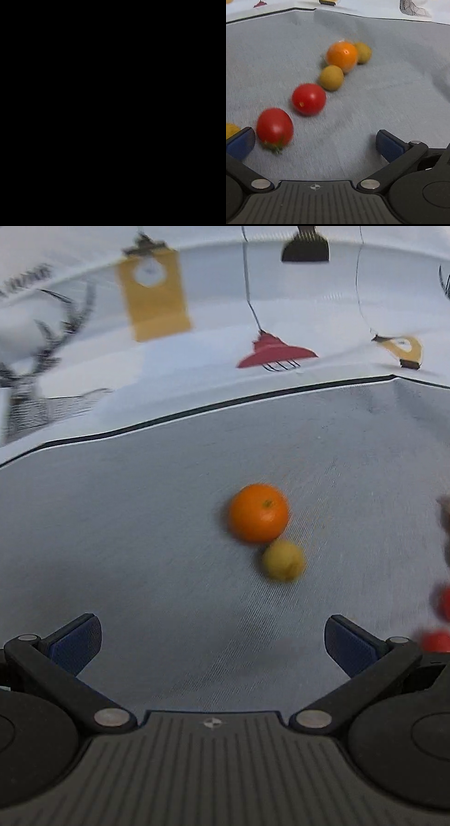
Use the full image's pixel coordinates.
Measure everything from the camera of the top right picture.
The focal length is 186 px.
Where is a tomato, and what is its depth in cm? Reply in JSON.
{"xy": [274, 128], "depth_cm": 12.7}
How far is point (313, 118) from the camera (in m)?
0.16
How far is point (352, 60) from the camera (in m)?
0.20
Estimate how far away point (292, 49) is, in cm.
23.6
